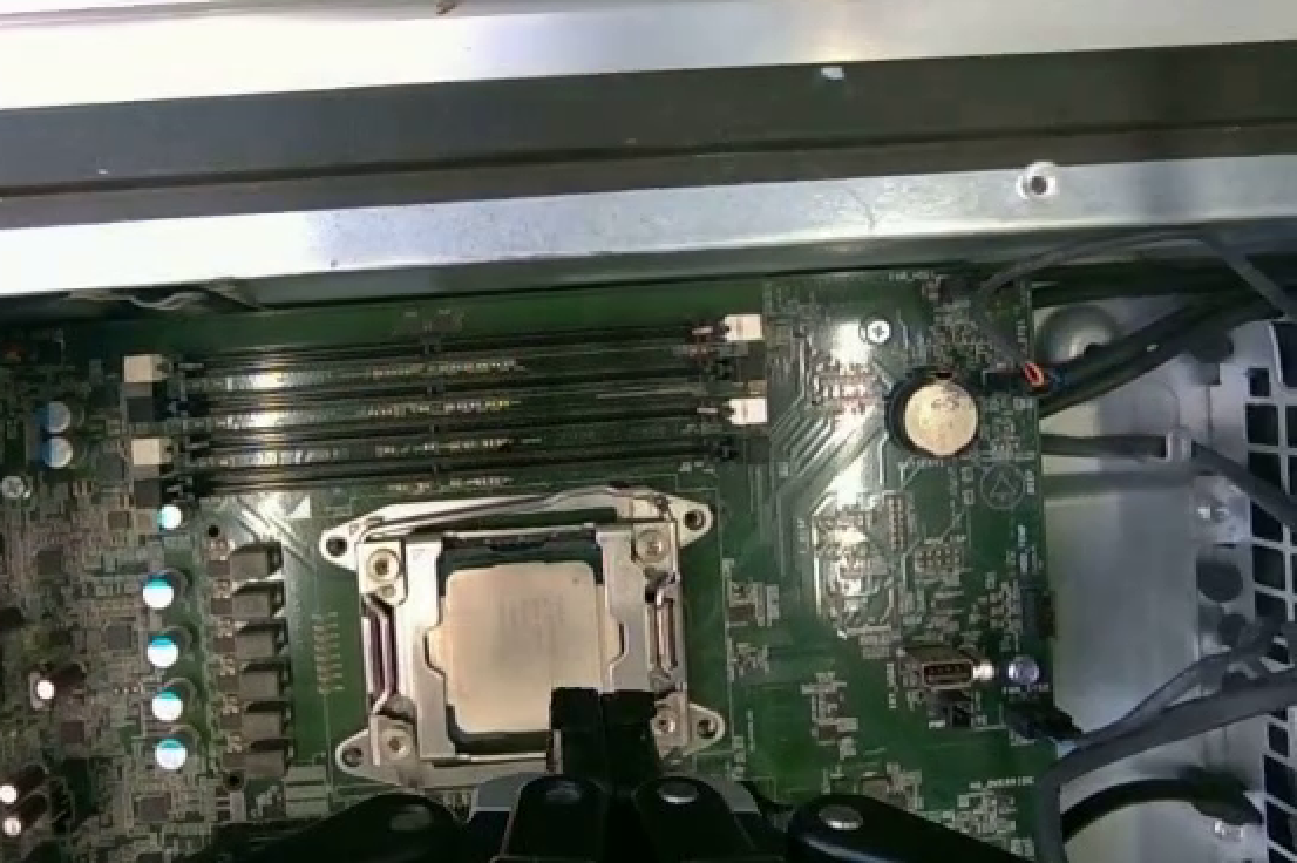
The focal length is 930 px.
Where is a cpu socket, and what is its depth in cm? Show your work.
Position in the image: (503, 599)
Edge pixels: (364, 648), (680, 627)
Size in the image = √((680 - 364)² + (648 - 627)²) = 317 px
Actual size ≈ 8.2 cm
Distance = focal length × actual size / size in the image = 930 × 8.2 / 317 = 24.1 cm
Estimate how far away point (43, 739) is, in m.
0.241
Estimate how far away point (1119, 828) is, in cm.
26.6
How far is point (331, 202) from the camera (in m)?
0.095
